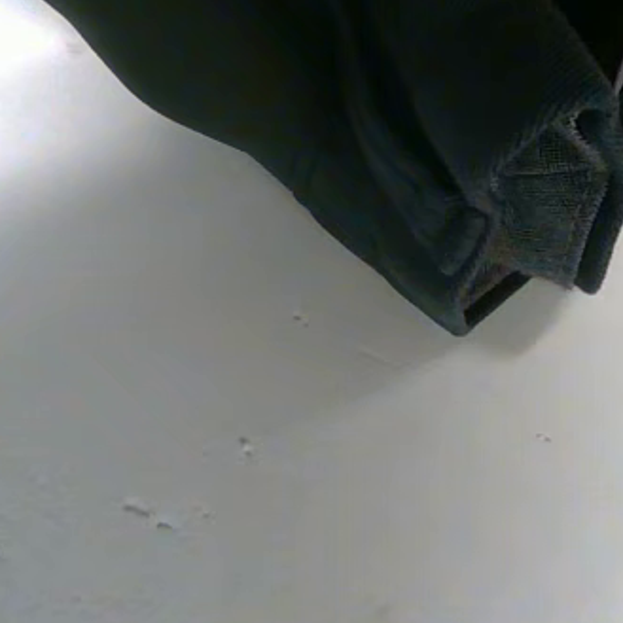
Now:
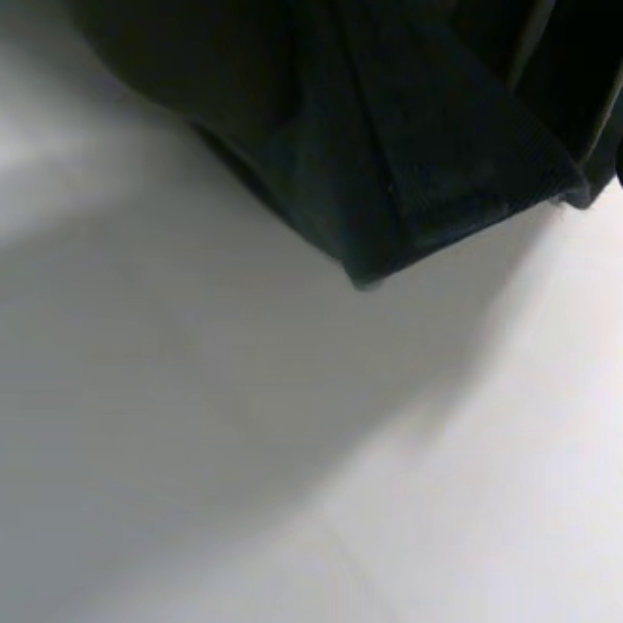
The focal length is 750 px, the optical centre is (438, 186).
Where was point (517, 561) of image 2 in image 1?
out of view
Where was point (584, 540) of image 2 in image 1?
out of view
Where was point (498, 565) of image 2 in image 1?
out of view
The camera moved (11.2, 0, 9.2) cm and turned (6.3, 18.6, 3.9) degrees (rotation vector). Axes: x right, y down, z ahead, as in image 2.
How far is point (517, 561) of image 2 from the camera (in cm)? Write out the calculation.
Same point in image 1: out of view, so can't triangulate
Depth by eye ≈ 16.7 cm
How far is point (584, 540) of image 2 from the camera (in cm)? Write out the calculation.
Same point in image 1: out of view, so can't triangulate
Depth by eye ≈ 18.3 cm
